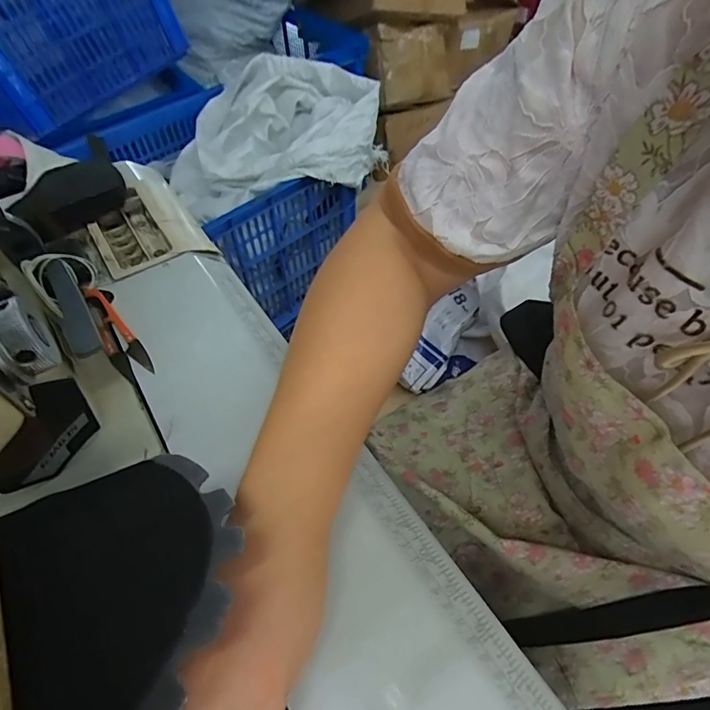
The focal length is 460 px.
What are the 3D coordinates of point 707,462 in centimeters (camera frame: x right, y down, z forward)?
(18.1, 5.5, 23.3)

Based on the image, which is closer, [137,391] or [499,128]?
[499,128]

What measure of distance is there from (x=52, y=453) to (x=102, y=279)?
0.183 m

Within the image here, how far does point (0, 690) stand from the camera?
0.136m

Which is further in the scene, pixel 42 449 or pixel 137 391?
pixel 137 391

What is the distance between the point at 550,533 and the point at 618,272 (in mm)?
273

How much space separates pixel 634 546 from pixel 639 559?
0.012 meters

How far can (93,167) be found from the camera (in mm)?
491

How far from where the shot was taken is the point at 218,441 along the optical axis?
0.319m

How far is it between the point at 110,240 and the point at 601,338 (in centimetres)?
46.8

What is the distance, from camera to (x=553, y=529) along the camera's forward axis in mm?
416

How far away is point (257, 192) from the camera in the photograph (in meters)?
0.722

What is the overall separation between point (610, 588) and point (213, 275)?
1.432 feet

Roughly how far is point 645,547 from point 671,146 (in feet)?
1.023

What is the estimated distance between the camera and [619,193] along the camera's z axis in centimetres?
21.3

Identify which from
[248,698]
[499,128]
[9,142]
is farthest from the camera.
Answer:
[9,142]

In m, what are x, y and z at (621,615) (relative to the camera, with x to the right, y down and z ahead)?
(0.209, 0.205, 0.358)

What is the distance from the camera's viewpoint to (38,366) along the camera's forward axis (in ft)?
0.666

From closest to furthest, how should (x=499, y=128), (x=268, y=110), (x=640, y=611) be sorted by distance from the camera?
(x=499, y=128) < (x=640, y=611) < (x=268, y=110)

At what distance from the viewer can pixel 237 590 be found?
20.9cm

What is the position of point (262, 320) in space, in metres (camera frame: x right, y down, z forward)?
(-0.082, -0.031, 0.406)

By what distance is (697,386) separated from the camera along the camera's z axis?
227 millimetres

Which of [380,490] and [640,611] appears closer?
[380,490]
